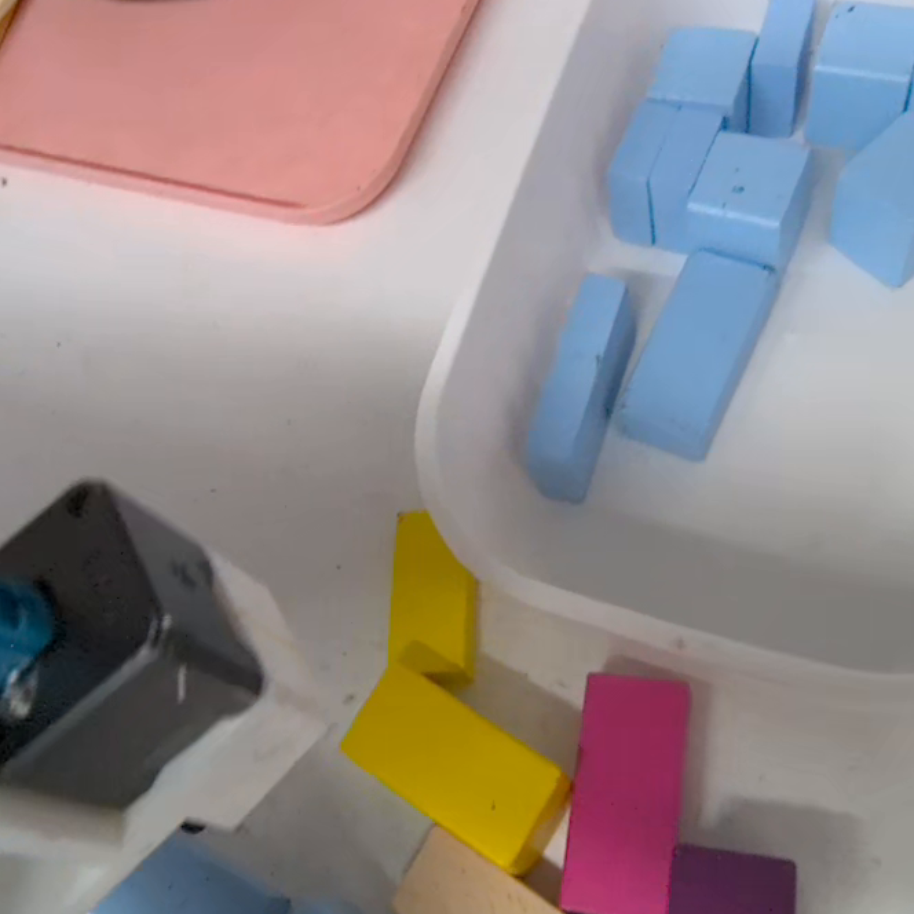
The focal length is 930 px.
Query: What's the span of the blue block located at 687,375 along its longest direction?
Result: 6.4 cm
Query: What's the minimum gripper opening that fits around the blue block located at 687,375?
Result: 3.1 cm
